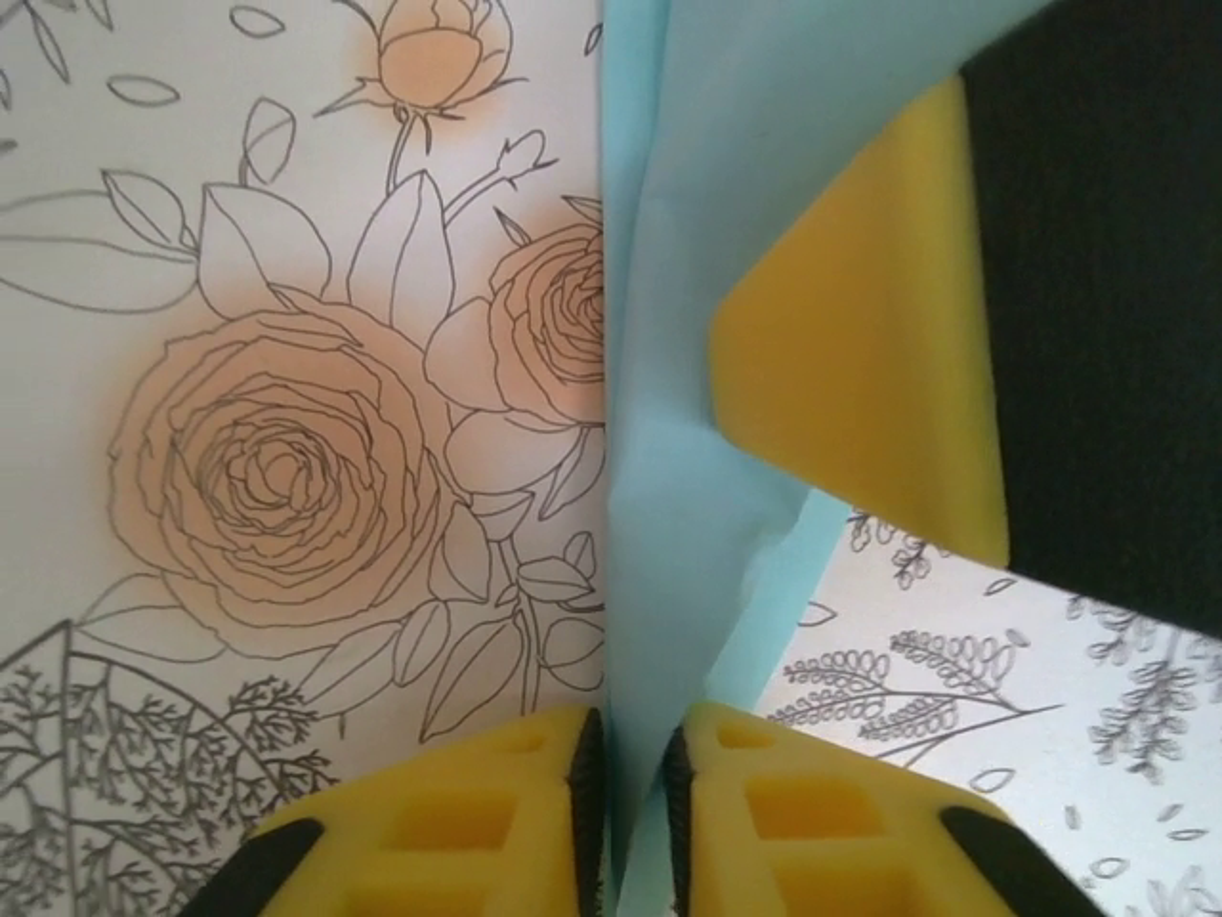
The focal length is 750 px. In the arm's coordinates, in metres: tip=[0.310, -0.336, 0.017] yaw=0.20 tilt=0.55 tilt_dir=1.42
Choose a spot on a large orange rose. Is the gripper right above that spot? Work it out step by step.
Large orange rose: at (287, 497)
Going straight down, the gripper lands at: (631, 732)
Error right in the picture ≈ -0.041 m
Error up in the picture ≈ 0.030 m
Picture right, in the arm's axes = (cos(yaw), sin(yaw)) = (cos(0.20), sin(0.20)) = (0.980, 0.199)
Picture up, in the arm's axes = (-sin(yaw), cos(yaw)) = (-0.199, 0.980)
Move = error right × picture right + error up × picture up = -0.041 × (0.980, 0.199) + 0.030 × (-0.199, 0.980) = (-0.046, 0.021) m
Target = tip + move = (0.310, -0.336) + (-0.046, 0.021) = (0.264, -0.315) m
Distance to move = √((-0.046)² + 0.021²) = 0.051 m
Lined up (within 0.02 m)? 0.051 ≥ 0.02, so no
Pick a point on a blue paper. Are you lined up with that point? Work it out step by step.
Blue paper: at (739, 104)
Going straight down, the gripper lands at: (631, 732)
Error right in the picture ≈ 0.015 m
Error up in the picture ≈ 0.080 m
Picture right, in the arm's axes = (cos(yaw), sin(yaw)) = (cos(0.20), sin(0.20)) = (0.980, 0.199)
Picture up, in the arm's axes = (-sin(yaw), cos(yaw)) = (-0.199, 0.980)
Move = error right × picture right + error up × picture up = 0.015 × (0.980, 0.199) + 0.080 × (-0.199, 0.980) = (-0.001, 0.081) m
Target = tip + move = (0.310, -0.336) + (-0.001, 0.081) = (0.309, -0.255) m
Distance to move = √((-0.001)² + 0.081²) = 0.081 m
Lined up (within 0.02 m)? 0.081 ≥ 0.02, so no
